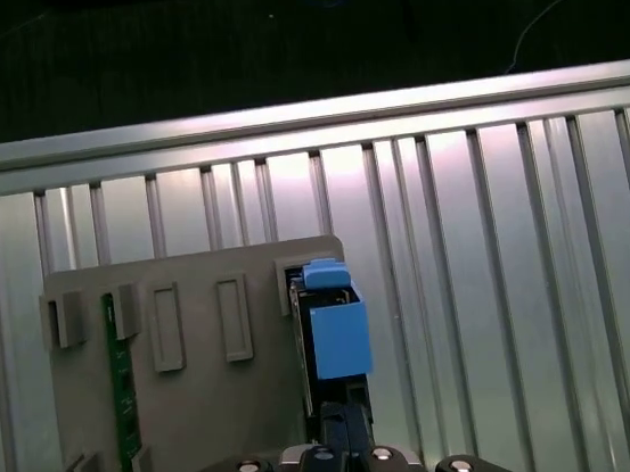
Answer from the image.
**Question:** If I drew a straight line from the spot at <22, 114> to the holder block near <189, 405>, how long would it be, in cm?
**Answer:** 108.1

**Question:** Compute the depth of the spot at <123, 454> in camera coordinates. (in cm)
**Answer:** 28.2

**Question:** Report the depth value at the holder block near <189, 405>. (in cm)
**Answer:** 30.7

**Question:** Estimate the distance between the camera and the spot at <294, 210>. (in cm)
**Answer:** 32.5

**Question:** 200 cm — is the spot at <22, 114> closer than that to the camera? (yes/no)
**Answer:** yes

**Question:** Looking at this photo, what's the depth of the spot at <93, 353>, in cm?
**Answer:** 30.5

**Question:** Tell me the distance between the camera and the spot at <225, 407>. (in cm)
**Answer:** 30.8

